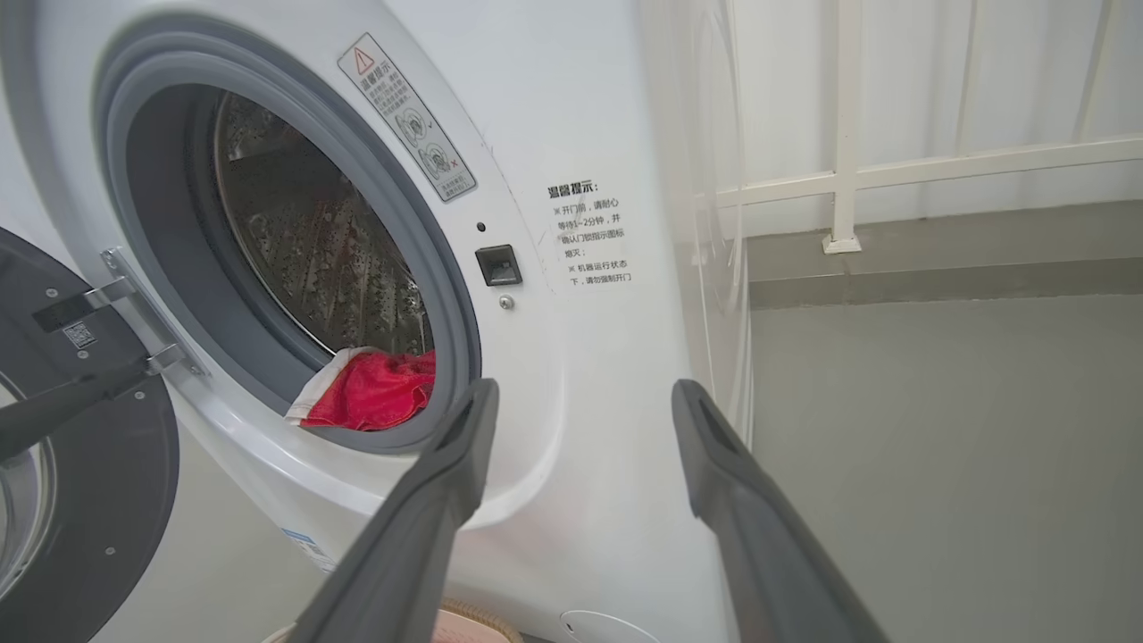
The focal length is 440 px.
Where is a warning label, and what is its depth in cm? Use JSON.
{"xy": [367, 65], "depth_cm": 20.1}
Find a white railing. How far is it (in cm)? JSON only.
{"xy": [851, 177], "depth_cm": 83.8}
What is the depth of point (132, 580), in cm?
39.3
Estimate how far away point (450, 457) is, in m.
0.078
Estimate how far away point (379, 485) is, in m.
0.418
